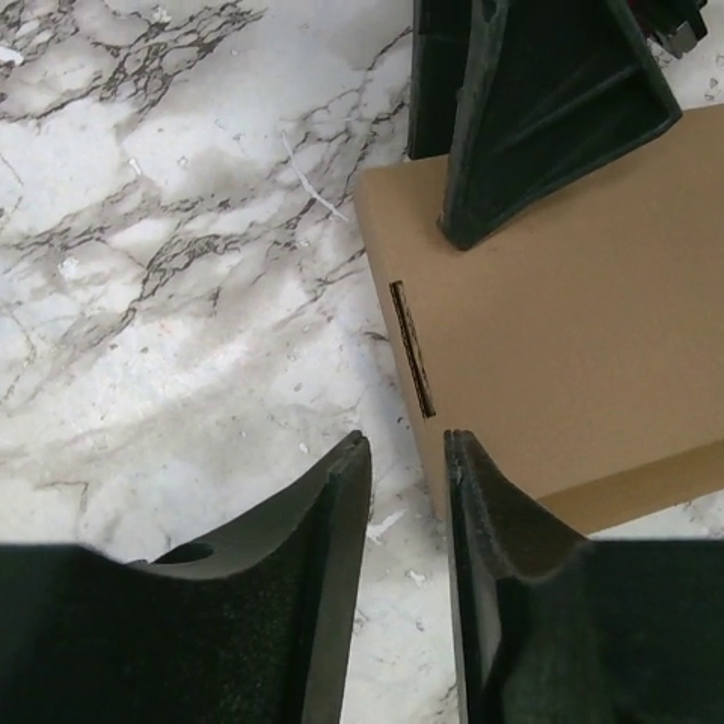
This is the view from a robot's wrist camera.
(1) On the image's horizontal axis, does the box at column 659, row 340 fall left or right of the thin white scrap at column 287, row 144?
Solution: right
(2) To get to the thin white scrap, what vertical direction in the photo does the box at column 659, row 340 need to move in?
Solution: up
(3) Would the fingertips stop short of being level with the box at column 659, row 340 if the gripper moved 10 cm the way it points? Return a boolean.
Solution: false
